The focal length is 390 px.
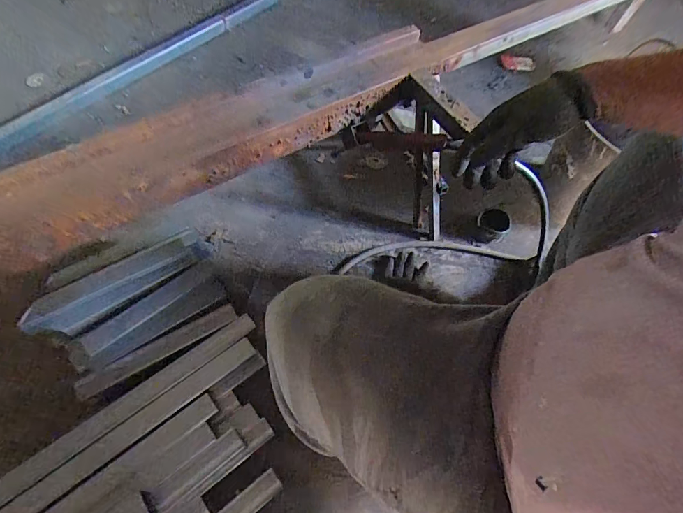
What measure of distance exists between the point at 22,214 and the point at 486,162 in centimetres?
68.8

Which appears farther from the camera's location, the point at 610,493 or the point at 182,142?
the point at 182,142

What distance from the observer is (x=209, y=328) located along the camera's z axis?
0.777 m

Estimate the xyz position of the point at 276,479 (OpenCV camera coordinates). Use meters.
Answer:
(-0.113, 0.389, 0.681)

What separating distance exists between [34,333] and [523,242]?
1.082 meters

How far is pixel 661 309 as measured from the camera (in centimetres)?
25.5

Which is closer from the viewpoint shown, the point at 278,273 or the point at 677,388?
the point at 677,388

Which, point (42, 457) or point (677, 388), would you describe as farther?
point (42, 457)

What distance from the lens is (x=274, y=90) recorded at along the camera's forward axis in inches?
27.47

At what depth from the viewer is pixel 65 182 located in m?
0.582

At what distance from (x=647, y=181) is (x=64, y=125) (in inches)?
52.51

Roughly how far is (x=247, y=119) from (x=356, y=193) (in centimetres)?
41.9

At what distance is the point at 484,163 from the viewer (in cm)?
56.1

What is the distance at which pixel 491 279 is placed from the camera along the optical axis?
95.7 centimetres

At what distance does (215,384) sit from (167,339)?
0.424 ft

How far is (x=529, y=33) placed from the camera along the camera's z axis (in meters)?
0.901

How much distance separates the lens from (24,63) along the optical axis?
1.235 m

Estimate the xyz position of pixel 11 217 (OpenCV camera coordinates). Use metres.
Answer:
(-0.489, -0.057, 0.578)

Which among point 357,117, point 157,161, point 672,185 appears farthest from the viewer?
point 357,117

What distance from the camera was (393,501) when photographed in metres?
0.351

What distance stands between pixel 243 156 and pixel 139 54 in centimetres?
103.9

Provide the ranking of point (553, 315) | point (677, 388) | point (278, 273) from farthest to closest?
point (278, 273)
point (553, 315)
point (677, 388)

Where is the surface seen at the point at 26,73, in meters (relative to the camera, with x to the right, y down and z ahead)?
(-1.004, -0.585, 1.245)
